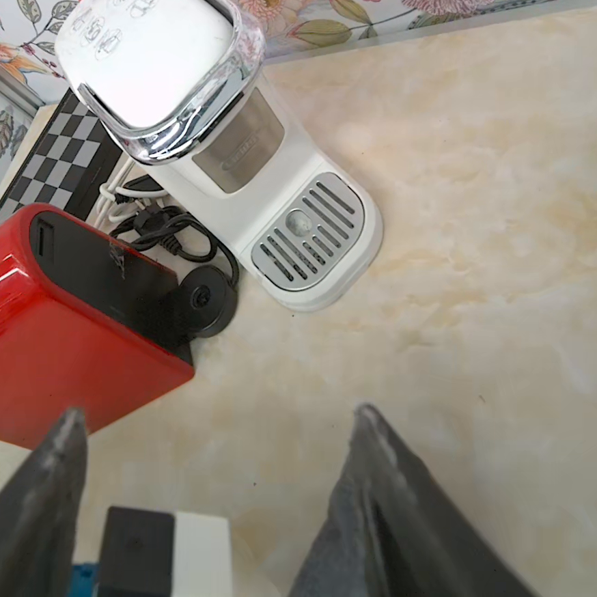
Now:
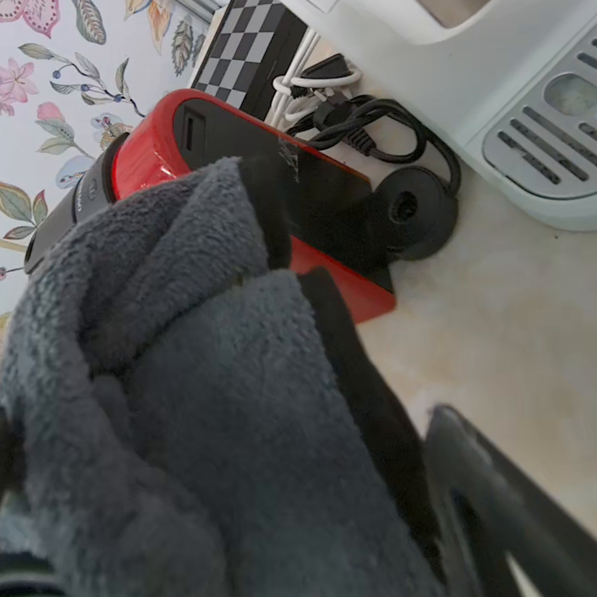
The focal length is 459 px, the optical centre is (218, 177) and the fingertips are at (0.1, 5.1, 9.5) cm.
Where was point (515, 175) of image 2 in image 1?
[269, 274]
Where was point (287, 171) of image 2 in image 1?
[115, 270]
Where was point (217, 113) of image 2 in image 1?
[63, 224]
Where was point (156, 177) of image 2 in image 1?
[16, 281]
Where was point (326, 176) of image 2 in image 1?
[144, 272]
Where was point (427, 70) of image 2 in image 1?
[218, 209]
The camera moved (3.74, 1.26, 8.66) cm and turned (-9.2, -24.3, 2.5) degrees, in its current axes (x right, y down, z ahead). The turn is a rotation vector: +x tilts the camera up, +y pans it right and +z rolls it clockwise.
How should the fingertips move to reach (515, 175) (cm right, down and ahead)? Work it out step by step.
In image 1: (269, 274)
Lens distortion: small, but non-square pixels can throw off triangulation
Estimated depth: about 26.3 cm
Right of the camera = (x - centre x) * depth / focal length = (515 - 218) * 26.3 / 459 = 17.0 cm
Down from the camera = (y - centre y) * depth / focal length = (175 - 177) * 26.3 / 459 = -0.1 cm
Offset = (right, down, depth) - fingertips = (17.0, -0.1, 26.3) - (0.1, 5.1, 9.5) = (16.9, -5.2, 16.8) cm
Between the fingers? no
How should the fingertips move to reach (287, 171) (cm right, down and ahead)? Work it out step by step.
In image 1: (115, 270)
Lens distortion: small
Without the rotation = (115, 270) rotated by (9.2, 24.3, -2.5) degrees = (316, 194)
Parallax in x = 316 - 287 = 29 px
Pixels from centre = 316 - 218 = 98 px
Depth = (focal length * move right - pixels from centre * move ahead) / parallax = (459 * 3.74 - 98 * 8.66) / 29 = (1716.66 - 848.68) / 29 = 867.98 / 29 = 29.9 cm
Right of the camera = (x - centre x) * depth / focal length = (287 - 218) * 29.9 / 459 = 4.5 cm
Down from the camera = (y - centre y) * depth / focal length = (171 - 177) * 29.9 / 459 = -0.4 cm
Offset = (right, down, depth) - fingertips = (4.5, -0.4, 29.9) - (0.1, 5.1, 9.5) = (4.4, -5.5, 20.4) cm
Between the fingers? no
